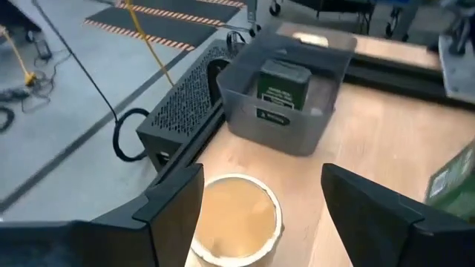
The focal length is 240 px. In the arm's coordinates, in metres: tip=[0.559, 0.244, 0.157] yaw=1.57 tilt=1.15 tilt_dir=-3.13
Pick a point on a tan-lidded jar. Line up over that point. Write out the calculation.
Tan-lidded jar: pixel (236, 218)
Going straight down, the gripper lands at: (259, 228)
Error right in the image ≈ -0.015 m
Error up in the image ≈ 0.008 m
Image right, in the arm's axes = (cos(yaw), sin(yaw)) = (cos(1.57), sin(1.57)) = (0.001, 1.000)
Image up, in the arm's axes = (-sin(yaw), cos(yaw)) = (-1.000, 0.001)
Move = error right * image right + error up * image up = -0.015 * (0.001, 1.000) + 0.008 * (-1.000, 0.001) = (-0.008, -0.015) m
New position = tip + move = (0.559, 0.244) + (-0.008, -0.015) = (0.551, 0.229) m
Length of the move = sqrt((-0.008)^2 + (-0.015)^2) = 0.017 m
Lined up before the move (within 0.02 m)? 0.017 < 0.02, so yes
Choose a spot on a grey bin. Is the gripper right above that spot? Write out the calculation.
Grey bin: pixel (286, 111)
Going straight down, the gripper lands at: (259, 228)
Error right in the image ≈ 0.036 m
Error up in the image ≈ 0.135 m
Image right, in the arm's axes = (cos(yaw), sin(yaw)) = (cos(1.57), sin(1.57)) = (0.001, 1.000)
Image up, in the arm's axes = (-sin(yaw), cos(yaw)) = (-1.000, 0.001)
Move = error right * image right + error up * image up = 0.036 * (0.001, 1.000) + 0.135 * (-1.000, 0.001) = (-0.135, 0.036) m
New position = tip + move = (0.559, 0.244) + (-0.135, 0.036) = (0.424, 0.280) m
Length of the move = sqrt((-0.135)^2 + 0.036^2) = 0.140 m
Lined up (within 0.02 m)? 0.140 >= 0.02, so no
